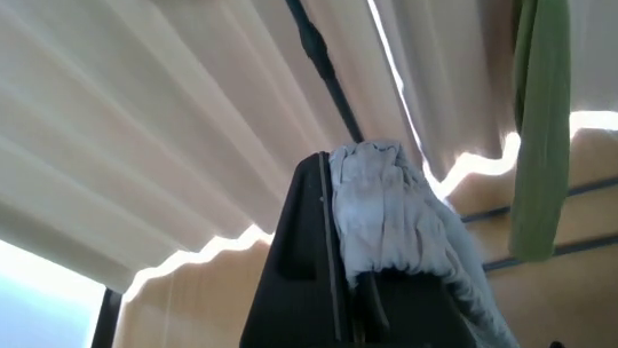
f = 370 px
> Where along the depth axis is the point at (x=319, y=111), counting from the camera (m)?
0.970
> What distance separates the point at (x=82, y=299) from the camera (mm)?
1376
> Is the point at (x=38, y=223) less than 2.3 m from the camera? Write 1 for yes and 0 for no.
1
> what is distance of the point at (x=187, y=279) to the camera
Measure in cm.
145.6
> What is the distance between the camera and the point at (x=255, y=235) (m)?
1.403
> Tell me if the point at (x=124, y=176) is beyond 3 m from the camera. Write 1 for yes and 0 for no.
0
